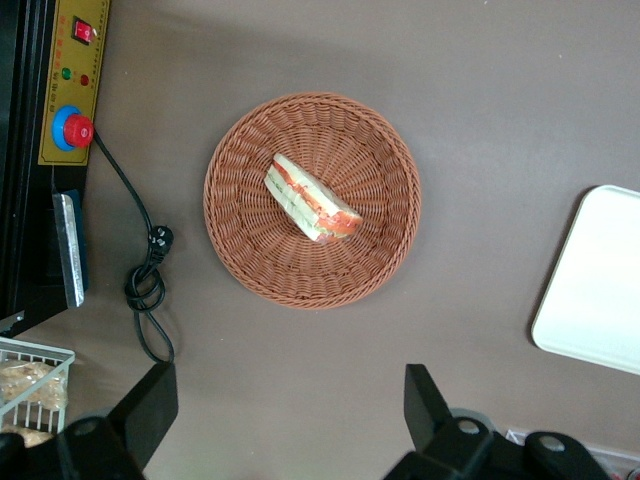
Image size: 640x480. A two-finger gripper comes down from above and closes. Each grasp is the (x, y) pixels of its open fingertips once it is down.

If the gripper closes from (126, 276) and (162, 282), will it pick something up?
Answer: Yes

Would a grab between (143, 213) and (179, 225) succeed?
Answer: No

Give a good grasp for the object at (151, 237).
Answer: [[130, 268], [165, 280]]

